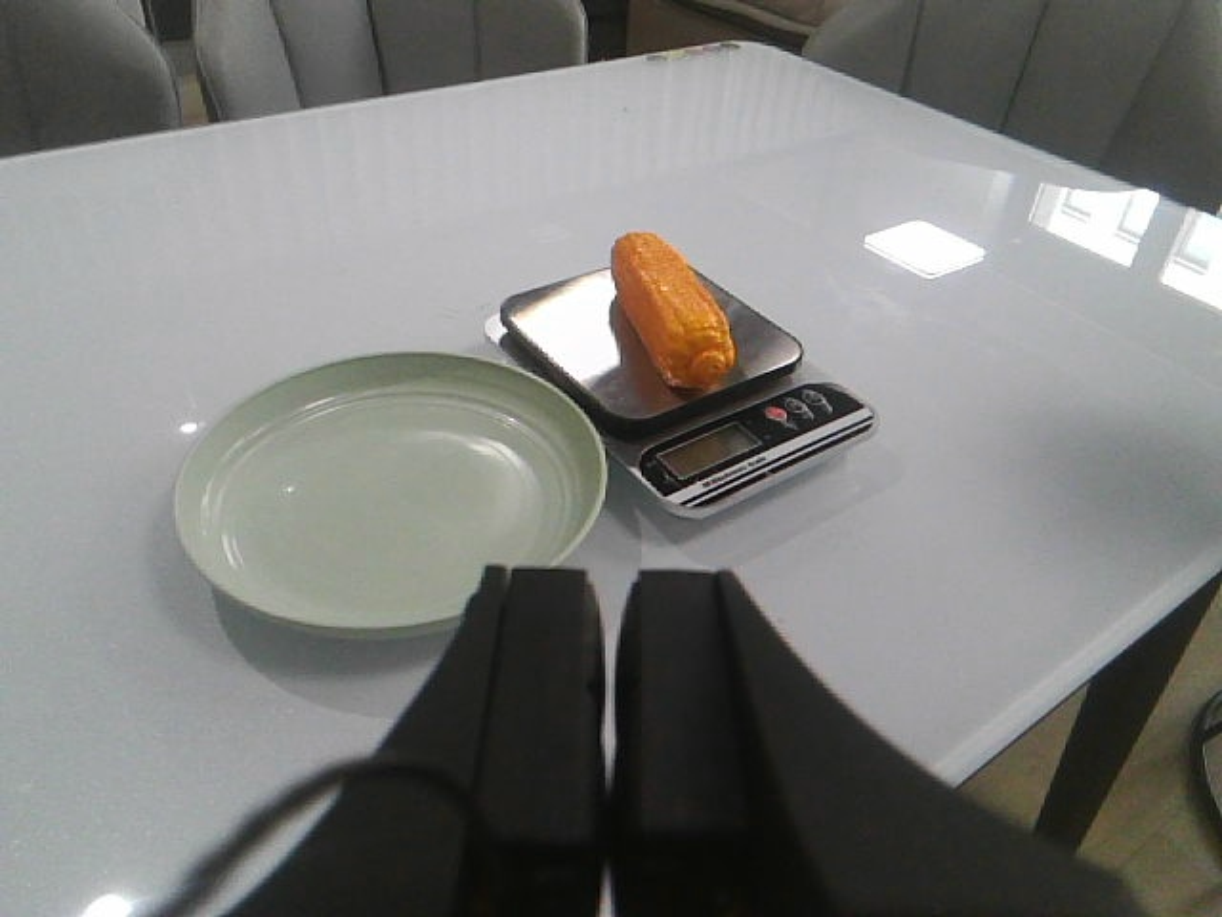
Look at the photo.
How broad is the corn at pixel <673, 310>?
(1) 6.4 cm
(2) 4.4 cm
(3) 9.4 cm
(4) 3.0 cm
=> 2
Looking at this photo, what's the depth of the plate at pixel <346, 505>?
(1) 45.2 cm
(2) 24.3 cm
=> 1
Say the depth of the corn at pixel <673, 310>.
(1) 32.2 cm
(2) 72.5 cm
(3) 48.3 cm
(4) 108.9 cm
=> 3
